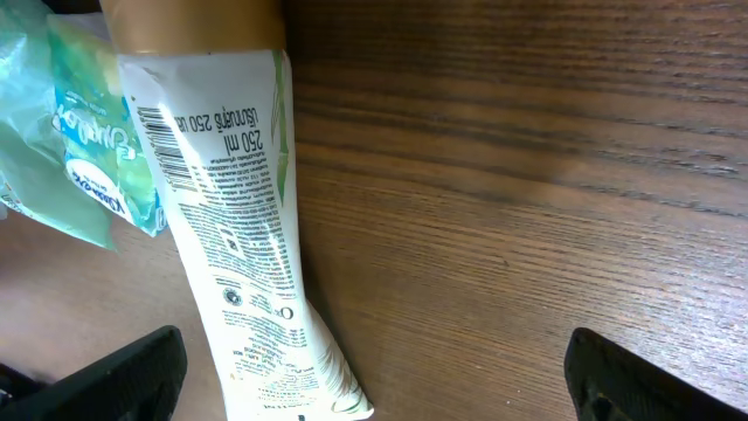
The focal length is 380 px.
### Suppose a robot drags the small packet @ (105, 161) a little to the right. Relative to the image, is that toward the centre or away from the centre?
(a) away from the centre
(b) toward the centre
b

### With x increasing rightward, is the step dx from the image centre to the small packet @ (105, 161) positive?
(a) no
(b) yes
a

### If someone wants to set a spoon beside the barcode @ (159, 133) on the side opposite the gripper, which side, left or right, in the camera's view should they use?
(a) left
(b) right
a

